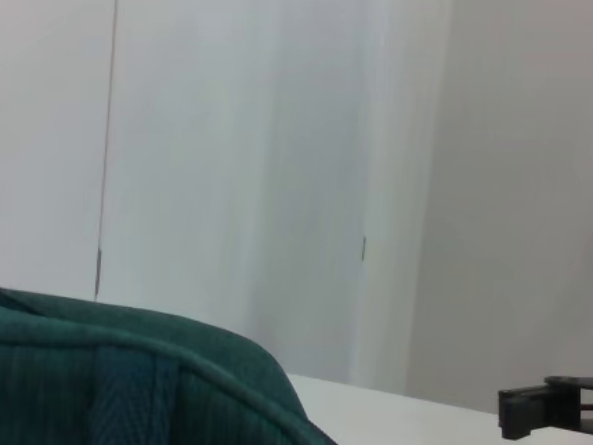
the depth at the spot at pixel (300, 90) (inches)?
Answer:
I'd say 43.1 in.
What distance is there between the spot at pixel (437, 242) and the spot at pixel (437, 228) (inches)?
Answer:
1.0 in
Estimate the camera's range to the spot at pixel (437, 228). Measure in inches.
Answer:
Looks like 63.0 in.
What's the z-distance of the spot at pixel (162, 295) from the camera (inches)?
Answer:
Roughly 34.3 in from the viewpoint.
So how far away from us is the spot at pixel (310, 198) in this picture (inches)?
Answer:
About 45.8 in.
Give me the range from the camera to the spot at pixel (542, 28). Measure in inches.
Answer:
It's roughly 61.1 in from the lens.
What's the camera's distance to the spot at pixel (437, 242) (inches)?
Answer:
I'd estimate 63.0 in.
